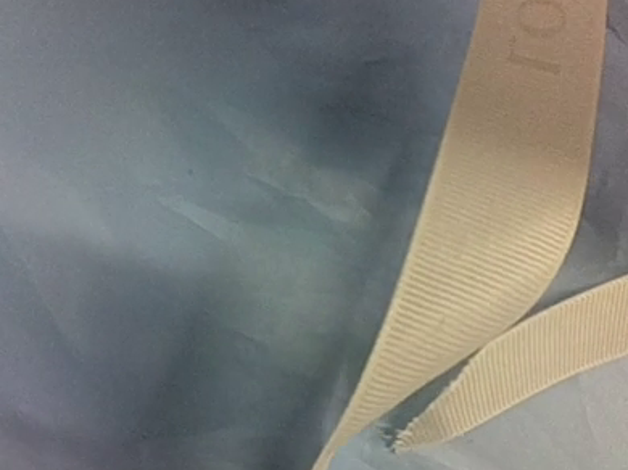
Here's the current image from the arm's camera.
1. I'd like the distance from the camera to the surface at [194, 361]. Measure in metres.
0.100 m
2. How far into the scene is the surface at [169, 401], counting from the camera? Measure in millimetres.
99 mm
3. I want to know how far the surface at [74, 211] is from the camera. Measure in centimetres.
10.2 cm
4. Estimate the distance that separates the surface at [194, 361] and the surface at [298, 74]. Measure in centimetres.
5.9 cm
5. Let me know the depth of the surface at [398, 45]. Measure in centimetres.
10.6 cm
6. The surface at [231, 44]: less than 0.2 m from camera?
yes
